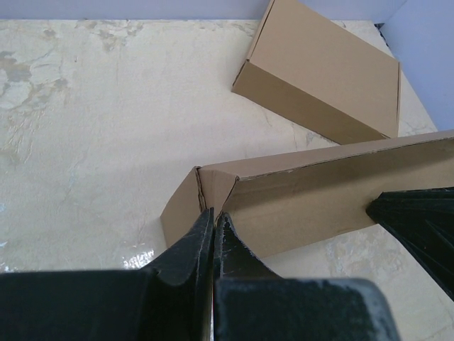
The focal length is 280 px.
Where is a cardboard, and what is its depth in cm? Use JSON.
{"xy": [308, 70], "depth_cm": 41.0}
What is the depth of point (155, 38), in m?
0.419
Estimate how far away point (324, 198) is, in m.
0.191
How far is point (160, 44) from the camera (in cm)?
41.8
